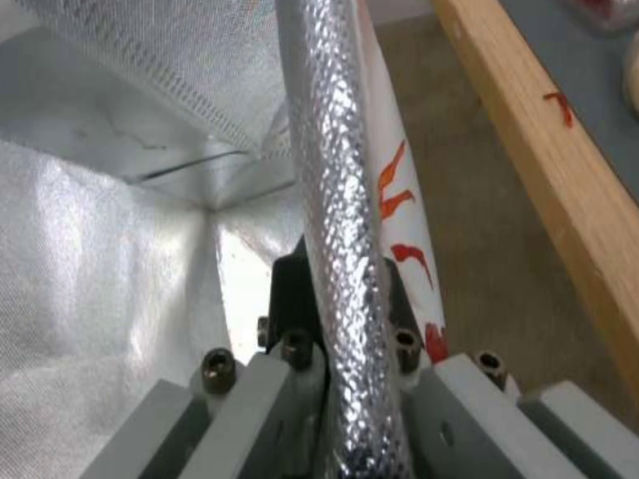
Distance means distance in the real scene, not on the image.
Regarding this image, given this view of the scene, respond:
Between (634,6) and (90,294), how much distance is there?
37.4cm

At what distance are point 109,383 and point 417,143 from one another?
43.54 inches

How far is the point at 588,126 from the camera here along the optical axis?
9.87 inches

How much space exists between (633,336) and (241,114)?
204 mm

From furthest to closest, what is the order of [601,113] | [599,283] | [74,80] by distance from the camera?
[601,113] > [599,283] > [74,80]

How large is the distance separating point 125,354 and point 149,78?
5.41 inches

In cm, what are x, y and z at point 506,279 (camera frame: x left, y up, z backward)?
(-45.7, -7.4, -100.4)

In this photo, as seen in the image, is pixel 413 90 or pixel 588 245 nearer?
pixel 588 245

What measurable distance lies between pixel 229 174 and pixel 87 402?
0.132 meters

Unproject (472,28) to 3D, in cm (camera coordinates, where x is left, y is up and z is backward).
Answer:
(-11.4, 11.8, -30.2)

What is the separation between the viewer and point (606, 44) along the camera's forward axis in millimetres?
285

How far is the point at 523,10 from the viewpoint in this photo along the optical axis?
310 millimetres

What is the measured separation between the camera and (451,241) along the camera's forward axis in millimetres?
1057

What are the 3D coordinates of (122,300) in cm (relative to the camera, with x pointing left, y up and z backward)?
(12.3, -2.9, -23.9)

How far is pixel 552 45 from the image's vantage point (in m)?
0.288

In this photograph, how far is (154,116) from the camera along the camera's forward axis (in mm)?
189

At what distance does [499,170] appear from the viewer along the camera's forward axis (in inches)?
45.56

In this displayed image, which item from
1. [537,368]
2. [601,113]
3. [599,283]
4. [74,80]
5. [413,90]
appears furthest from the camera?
[413,90]

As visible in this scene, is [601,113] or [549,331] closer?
[601,113]

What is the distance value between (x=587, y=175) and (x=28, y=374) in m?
0.316

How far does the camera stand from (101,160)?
0.704ft

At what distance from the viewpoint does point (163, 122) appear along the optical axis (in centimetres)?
19.5
